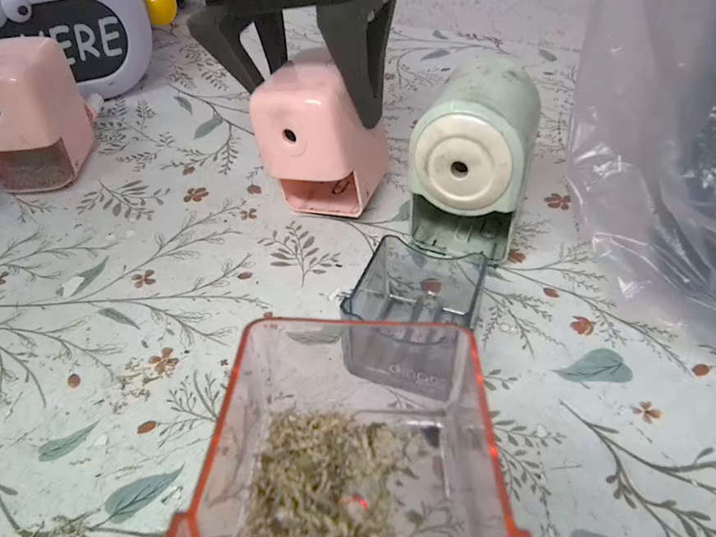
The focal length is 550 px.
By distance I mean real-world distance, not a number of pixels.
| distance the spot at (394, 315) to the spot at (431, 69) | 298 mm |
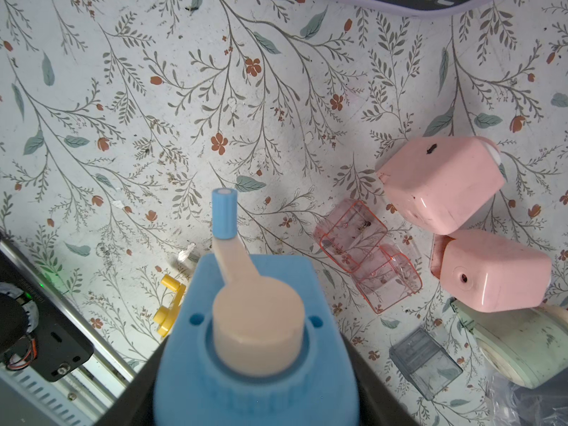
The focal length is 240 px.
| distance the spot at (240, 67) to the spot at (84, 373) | 394 mm |
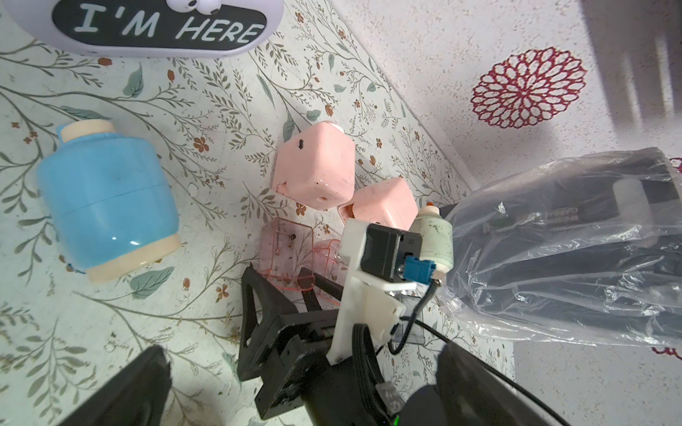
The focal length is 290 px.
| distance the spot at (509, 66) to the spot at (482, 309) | 391 mm |
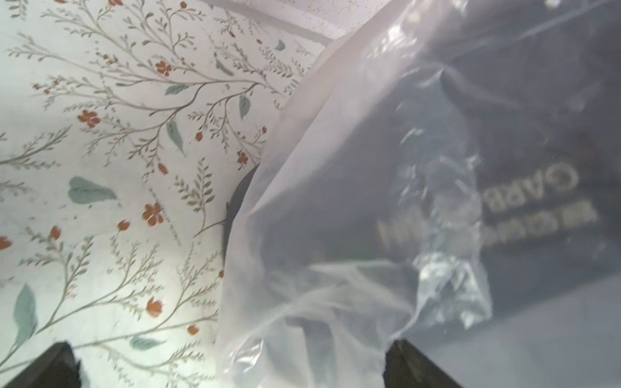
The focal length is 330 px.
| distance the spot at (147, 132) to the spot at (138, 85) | 41 mm |
